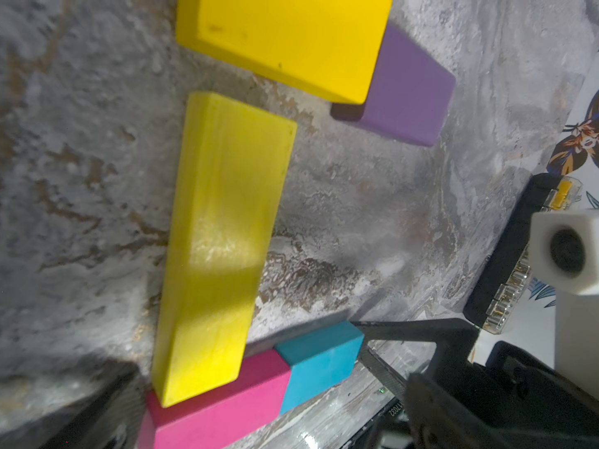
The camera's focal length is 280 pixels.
the small purple block seen at <401, 112> side-to-side offset = Right 5 cm
the magenta block seen at <189, 430> side-to-side offset = Left 3 cm
the teal block seen at <319, 356> side-to-side offset = Right 2 cm
the short yellow wooden block seen at <236, 151> side-to-side offset = Left 1 cm
